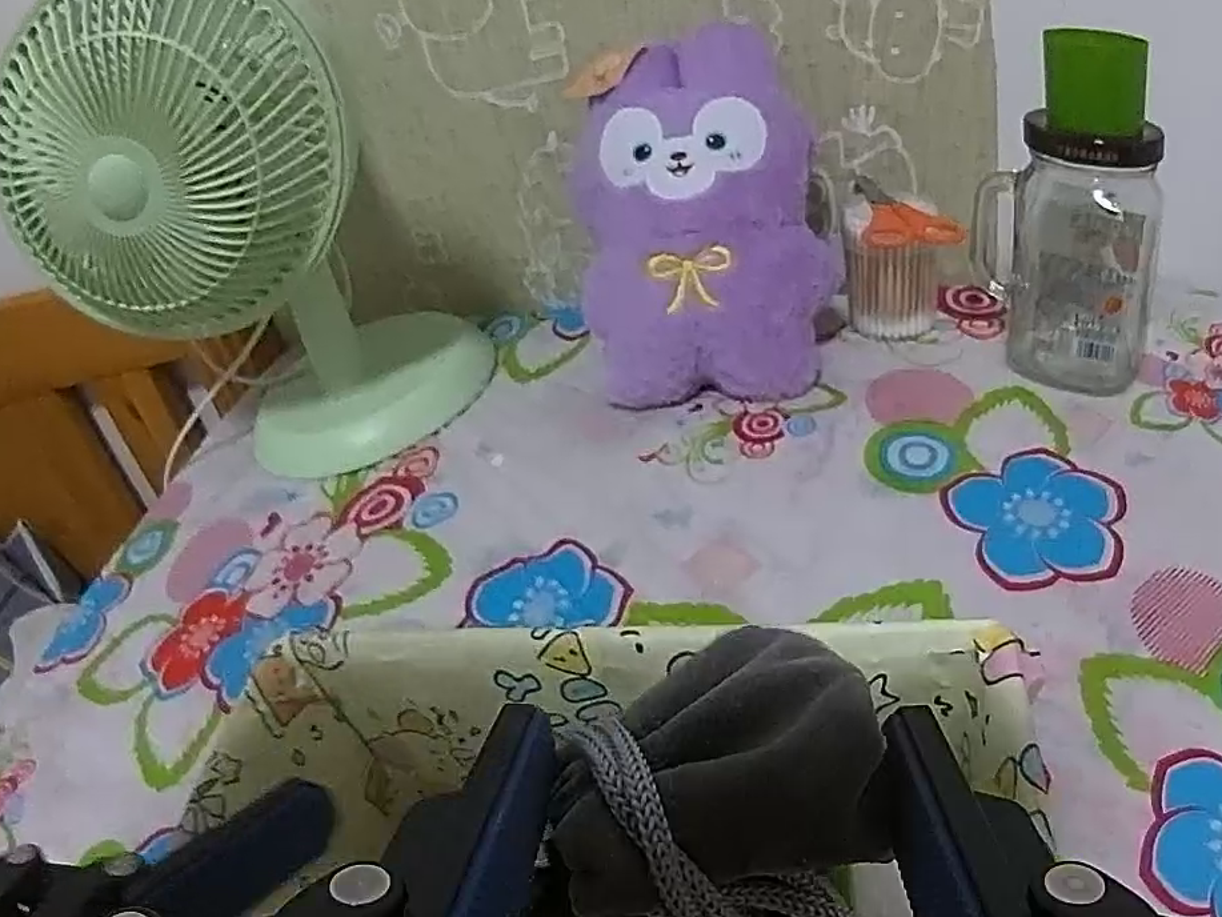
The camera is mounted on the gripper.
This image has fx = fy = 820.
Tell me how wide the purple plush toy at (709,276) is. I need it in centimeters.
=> 11.7 cm
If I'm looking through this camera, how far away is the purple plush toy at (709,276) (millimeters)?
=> 404 mm
